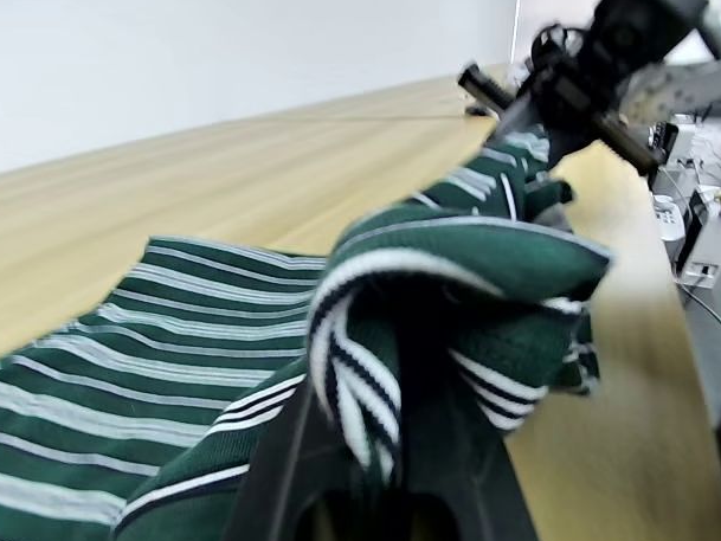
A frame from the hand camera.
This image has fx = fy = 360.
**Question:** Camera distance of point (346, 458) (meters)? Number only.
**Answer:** 0.054

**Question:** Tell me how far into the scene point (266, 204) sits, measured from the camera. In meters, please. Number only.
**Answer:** 0.447

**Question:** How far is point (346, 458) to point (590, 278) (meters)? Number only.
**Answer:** 0.054

